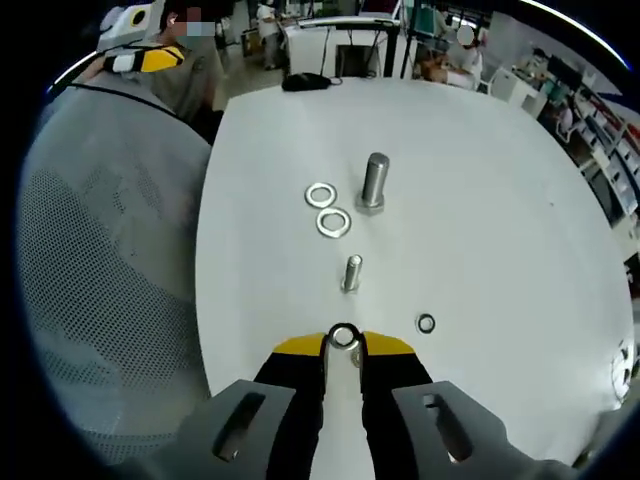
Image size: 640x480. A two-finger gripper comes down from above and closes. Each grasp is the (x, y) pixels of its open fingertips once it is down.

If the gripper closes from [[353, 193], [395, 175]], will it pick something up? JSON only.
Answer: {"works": true}

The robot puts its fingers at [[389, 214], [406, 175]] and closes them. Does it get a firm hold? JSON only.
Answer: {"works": false, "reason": "misses"}

